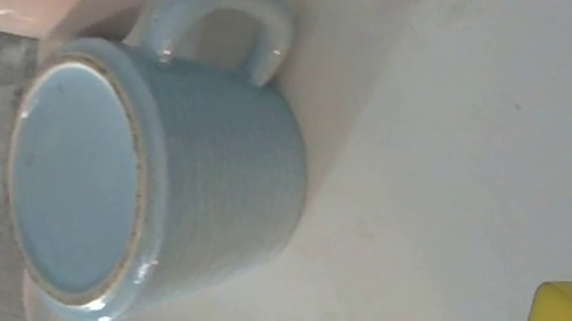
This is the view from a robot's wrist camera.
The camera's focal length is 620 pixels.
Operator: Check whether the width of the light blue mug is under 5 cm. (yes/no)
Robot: No.
